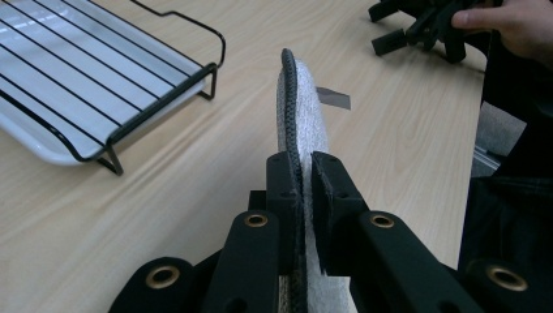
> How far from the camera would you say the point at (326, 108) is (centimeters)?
30.0 centimeters
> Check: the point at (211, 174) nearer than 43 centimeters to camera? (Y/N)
Y
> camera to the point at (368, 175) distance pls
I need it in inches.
10.2 inches
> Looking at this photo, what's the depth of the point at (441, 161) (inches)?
11.5 inches
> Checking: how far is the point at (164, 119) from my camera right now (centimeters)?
24.4 centimeters
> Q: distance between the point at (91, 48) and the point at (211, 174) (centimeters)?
17.5 centimeters
